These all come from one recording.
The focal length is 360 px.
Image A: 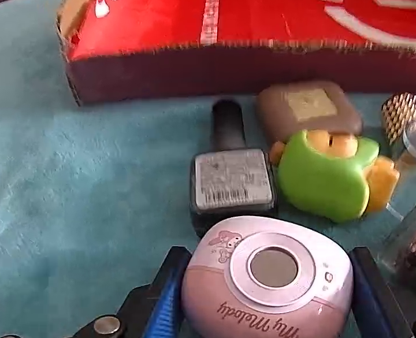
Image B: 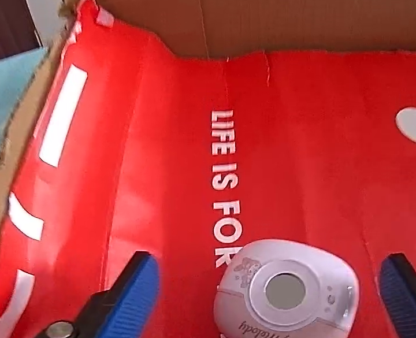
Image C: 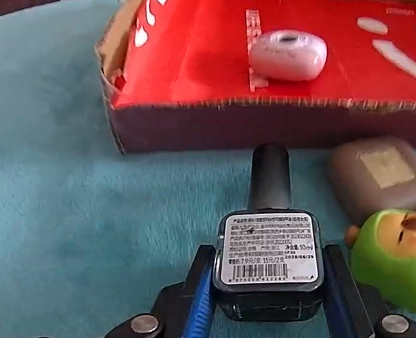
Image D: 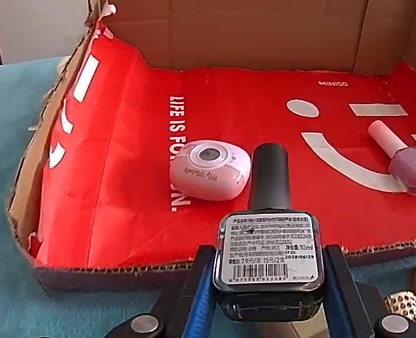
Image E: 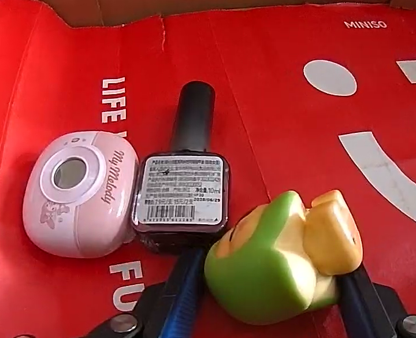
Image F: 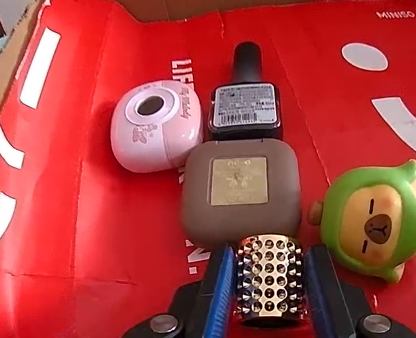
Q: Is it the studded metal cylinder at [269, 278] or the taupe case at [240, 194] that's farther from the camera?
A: the taupe case
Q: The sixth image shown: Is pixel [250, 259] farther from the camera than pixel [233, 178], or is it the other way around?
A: pixel [233, 178]
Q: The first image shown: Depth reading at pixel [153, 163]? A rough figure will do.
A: 178 millimetres
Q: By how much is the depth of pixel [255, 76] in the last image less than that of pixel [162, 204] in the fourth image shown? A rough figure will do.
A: 48 millimetres
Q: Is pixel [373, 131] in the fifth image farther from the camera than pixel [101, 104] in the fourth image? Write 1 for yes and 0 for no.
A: 0
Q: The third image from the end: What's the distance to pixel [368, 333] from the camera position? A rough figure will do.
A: 69 millimetres
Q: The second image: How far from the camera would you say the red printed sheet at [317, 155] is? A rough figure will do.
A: 182 millimetres
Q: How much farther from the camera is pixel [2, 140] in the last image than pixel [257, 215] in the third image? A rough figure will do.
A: 23 millimetres
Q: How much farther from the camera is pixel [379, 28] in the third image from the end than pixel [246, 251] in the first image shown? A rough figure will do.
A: 251 millimetres
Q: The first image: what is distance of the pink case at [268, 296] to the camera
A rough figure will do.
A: 91 millimetres
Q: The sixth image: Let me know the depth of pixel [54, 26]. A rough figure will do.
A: 196 millimetres
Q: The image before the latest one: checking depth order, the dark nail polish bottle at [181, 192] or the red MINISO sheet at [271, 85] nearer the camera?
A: the dark nail polish bottle
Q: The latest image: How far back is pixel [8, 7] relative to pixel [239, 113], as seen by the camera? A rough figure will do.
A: 991 millimetres
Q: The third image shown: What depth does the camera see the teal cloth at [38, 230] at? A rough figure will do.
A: 169 millimetres
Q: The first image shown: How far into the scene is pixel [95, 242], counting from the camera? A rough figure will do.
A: 148 millimetres
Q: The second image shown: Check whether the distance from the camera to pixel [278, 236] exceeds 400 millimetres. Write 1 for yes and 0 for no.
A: 0
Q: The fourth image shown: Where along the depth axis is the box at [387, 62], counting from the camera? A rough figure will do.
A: 382 millimetres
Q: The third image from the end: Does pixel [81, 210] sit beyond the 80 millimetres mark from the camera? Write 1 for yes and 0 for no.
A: 1
